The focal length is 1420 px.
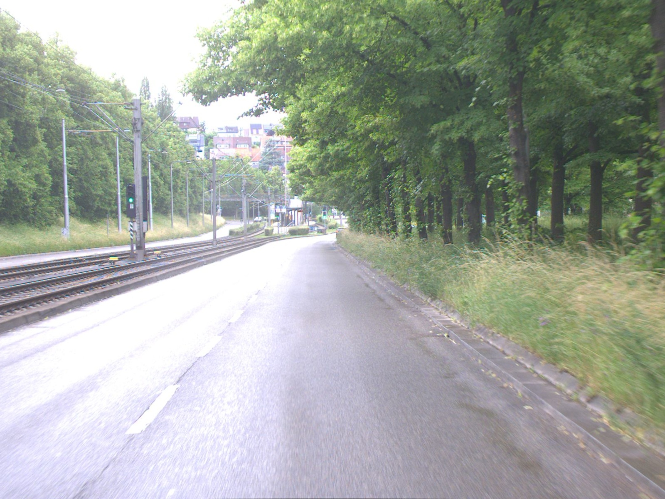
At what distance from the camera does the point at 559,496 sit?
26.7 feet

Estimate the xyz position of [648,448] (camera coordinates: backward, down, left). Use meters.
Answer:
(-9.21, 1.27, -2.04)

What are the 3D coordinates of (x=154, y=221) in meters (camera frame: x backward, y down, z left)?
(-65.14, -1.29, 8.14)

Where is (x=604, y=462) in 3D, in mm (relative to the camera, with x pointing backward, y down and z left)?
(-9128, 1353, -1744)

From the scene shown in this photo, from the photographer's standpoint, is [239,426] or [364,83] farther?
[364,83]

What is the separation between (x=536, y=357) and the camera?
583 inches

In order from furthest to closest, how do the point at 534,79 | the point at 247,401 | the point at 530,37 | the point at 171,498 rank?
the point at 534,79 > the point at 530,37 > the point at 247,401 > the point at 171,498

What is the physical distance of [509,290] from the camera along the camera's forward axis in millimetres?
17745

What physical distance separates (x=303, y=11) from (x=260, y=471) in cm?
2041

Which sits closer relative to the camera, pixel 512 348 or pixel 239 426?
pixel 239 426

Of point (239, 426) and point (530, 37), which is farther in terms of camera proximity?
point (530, 37)

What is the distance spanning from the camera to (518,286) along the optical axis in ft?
60.4

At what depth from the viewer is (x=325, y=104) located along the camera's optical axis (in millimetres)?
35660

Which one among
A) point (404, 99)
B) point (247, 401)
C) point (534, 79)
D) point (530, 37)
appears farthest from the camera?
point (404, 99)

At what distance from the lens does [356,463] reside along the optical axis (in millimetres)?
9057

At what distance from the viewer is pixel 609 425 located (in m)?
10.3

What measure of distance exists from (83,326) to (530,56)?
27.9ft

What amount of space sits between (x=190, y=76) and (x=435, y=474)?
22374 mm

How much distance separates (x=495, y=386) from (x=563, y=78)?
50.9 ft

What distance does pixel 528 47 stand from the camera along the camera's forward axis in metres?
24.0

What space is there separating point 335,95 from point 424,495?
27912mm

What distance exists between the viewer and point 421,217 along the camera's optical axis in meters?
52.0

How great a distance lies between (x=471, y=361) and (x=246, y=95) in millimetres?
16018
